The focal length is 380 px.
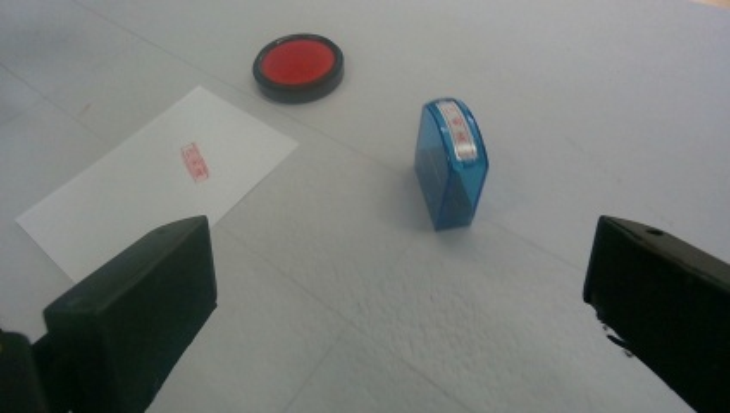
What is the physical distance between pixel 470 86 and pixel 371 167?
105 mm

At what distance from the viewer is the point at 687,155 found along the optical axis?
0.760 ft

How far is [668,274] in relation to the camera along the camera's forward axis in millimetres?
69

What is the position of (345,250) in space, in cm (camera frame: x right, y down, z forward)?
(-1.1, 2.5, 20.8)

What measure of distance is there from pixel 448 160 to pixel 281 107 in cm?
15.2

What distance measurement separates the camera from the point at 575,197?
0.219 m

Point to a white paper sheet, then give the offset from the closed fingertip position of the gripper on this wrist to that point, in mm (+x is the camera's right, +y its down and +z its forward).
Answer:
[159, 176], offset (-143, -26, 132)

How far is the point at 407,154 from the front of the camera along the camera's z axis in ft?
0.800

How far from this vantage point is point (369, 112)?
0.875 feet

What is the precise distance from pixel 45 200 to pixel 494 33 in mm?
351

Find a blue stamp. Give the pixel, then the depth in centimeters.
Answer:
[450,162], 17.1 centimeters

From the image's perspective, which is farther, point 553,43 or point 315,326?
point 553,43

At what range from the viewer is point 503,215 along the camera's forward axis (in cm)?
21.5

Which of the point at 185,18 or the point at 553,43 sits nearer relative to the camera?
the point at 553,43

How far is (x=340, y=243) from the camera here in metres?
0.211

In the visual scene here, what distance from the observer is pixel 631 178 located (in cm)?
22.5

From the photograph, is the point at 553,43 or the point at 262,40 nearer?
the point at 553,43

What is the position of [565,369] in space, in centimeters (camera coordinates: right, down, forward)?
(9.2, 7.5, 17.0)

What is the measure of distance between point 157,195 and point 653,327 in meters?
0.250
